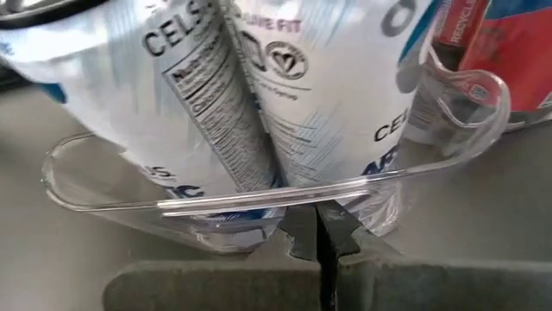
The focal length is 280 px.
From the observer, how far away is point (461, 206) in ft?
0.58

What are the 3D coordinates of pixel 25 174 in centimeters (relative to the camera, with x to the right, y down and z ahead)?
(-24.3, 1.6, 26.3)

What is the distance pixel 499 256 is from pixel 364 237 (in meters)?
0.14

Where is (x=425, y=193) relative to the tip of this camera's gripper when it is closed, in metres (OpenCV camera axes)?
(0.087, 0.006, 0.077)

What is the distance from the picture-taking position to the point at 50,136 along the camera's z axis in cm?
28.7

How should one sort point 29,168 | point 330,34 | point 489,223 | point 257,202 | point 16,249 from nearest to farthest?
1. point 330,34
2. point 257,202
3. point 489,223
4. point 16,249
5. point 29,168

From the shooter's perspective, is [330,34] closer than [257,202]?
Yes

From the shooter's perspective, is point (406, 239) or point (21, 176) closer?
point (406, 239)

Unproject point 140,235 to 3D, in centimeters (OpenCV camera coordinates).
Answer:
(-10.4, 5.8, 20.5)

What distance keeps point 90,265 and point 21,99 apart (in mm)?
268

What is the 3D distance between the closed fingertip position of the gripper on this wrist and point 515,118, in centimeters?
18.0

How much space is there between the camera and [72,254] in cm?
20.6

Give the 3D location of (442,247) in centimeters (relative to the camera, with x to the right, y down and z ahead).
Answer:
(9.8, 5.4, 16.7)

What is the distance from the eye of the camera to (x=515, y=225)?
16.6cm

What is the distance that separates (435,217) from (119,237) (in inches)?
8.78

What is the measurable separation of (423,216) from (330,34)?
6.00 inches

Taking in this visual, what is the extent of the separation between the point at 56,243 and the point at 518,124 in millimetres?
355

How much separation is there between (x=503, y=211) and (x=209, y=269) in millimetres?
202

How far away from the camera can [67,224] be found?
0.22 meters

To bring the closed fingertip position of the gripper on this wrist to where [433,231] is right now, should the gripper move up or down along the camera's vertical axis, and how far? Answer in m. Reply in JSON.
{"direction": "down", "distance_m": 0.028}

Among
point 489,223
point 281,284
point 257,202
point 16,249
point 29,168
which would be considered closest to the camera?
point 281,284

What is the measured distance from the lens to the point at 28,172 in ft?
0.86

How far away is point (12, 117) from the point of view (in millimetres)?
317

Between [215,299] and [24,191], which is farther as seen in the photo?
[24,191]

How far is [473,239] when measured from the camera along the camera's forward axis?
0.17 m

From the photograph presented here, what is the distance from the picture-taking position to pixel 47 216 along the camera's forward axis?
23.1cm

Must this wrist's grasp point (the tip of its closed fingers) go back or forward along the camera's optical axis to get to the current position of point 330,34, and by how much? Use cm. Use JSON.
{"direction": "back", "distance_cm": 4.0}
